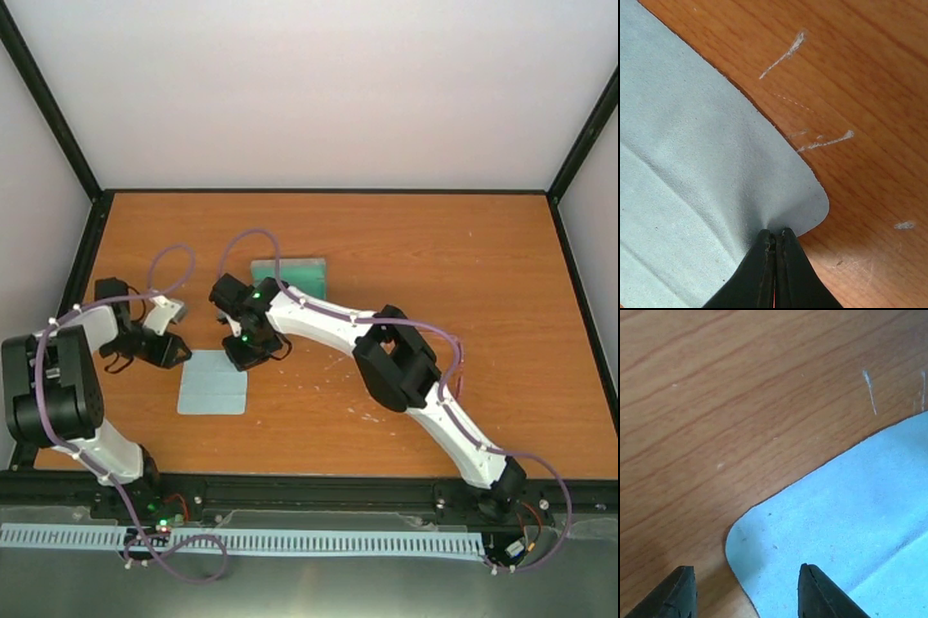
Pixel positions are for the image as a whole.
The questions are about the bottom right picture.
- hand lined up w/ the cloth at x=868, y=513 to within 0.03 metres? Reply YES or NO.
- NO
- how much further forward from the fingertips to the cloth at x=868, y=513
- 3.6 centimetres
